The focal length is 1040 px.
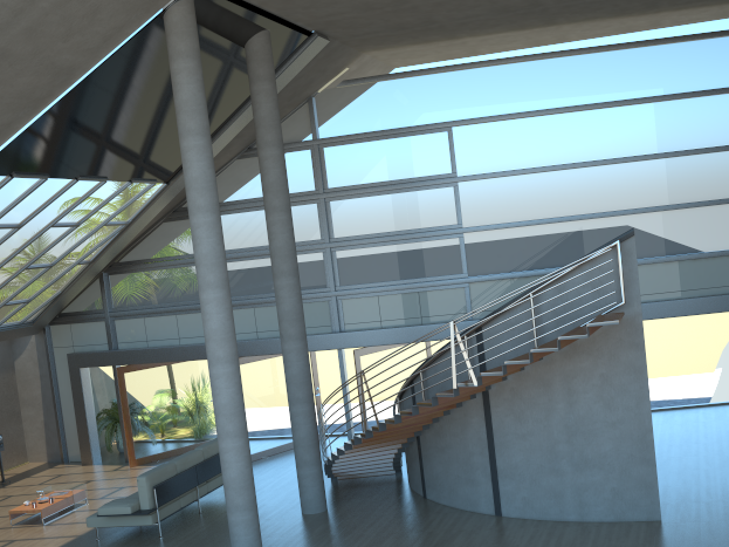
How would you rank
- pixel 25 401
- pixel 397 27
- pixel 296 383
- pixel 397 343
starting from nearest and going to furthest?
pixel 296 383
pixel 397 27
pixel 397 343
pixel 25 401

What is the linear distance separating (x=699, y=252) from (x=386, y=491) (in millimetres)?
6836

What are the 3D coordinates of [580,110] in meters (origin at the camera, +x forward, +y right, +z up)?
(17.79, 3.73, 2.80)

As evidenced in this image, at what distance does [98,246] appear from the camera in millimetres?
19203

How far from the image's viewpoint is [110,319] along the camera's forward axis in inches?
824

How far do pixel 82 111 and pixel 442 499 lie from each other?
7.16 metres

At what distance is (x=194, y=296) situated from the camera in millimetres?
20035

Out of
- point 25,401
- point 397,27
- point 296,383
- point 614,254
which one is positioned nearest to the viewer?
point 614,254

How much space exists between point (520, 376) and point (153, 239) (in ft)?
31.3

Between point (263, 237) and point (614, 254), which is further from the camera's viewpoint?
point (263, 237)

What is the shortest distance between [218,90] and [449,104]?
4.37 meters

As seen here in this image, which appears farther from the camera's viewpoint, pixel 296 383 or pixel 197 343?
pixel 197 343

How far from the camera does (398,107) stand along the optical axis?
18.5 meters

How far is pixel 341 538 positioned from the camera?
13588mm

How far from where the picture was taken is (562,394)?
42.4ft

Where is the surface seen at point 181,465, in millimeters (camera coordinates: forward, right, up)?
(15661, -2728, -2880)

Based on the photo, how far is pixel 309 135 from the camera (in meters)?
19.0

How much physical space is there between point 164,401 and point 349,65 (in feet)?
25.1

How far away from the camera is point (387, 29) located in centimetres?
1662

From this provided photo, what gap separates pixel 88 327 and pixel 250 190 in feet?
15.5

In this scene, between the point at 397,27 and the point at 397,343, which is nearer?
the point at 397,27

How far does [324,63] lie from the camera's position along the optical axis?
58.2ft

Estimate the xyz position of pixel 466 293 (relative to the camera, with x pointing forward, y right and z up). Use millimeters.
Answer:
(18314, 1806, -353)
